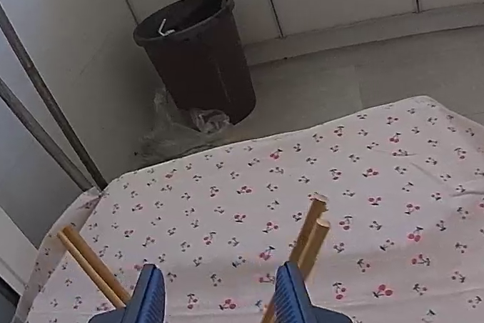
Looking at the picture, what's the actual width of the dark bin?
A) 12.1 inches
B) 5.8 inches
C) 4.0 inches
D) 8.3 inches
D)
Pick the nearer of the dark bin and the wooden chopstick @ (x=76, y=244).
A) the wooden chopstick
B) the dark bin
A)
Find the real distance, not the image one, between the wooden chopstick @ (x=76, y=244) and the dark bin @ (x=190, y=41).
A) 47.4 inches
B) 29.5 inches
B)
